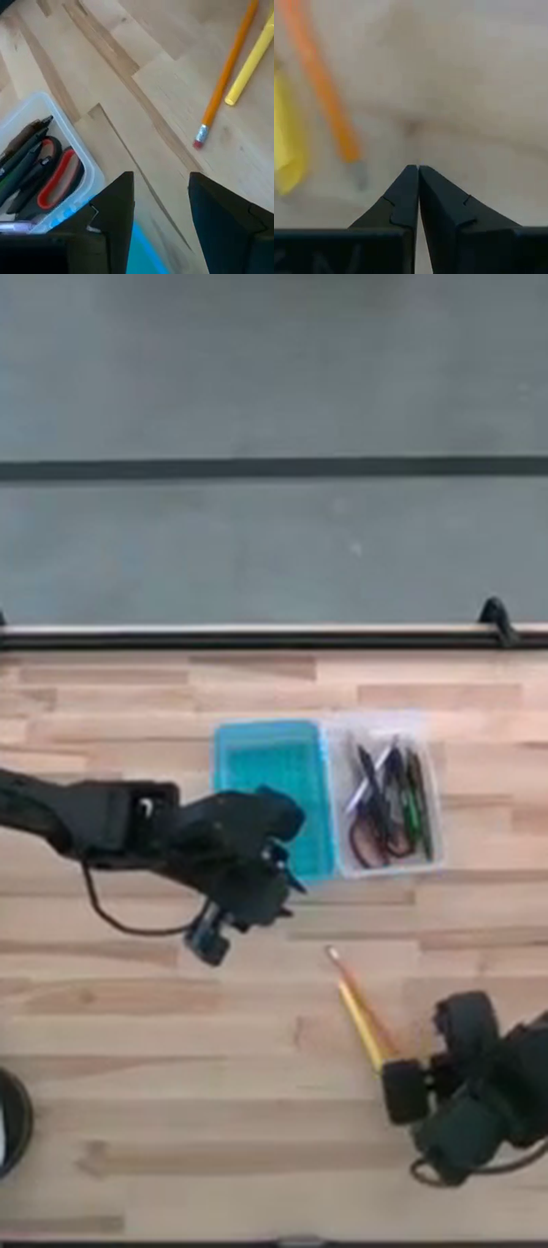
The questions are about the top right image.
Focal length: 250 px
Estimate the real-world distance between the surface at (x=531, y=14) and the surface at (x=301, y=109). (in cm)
I'd say 10.1 centimeters.

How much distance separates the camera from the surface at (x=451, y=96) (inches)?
The camera is 4.0 inches from the surface at (x=451, y=96).

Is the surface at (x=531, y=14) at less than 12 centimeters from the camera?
yes

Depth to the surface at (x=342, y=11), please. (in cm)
The camera is 9.9 centimeters from the surface at (x=342, y=11).

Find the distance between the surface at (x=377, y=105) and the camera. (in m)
It's roughly 0.106 meters from the lens.

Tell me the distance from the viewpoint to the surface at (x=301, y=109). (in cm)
Around 11.0 centimeters.

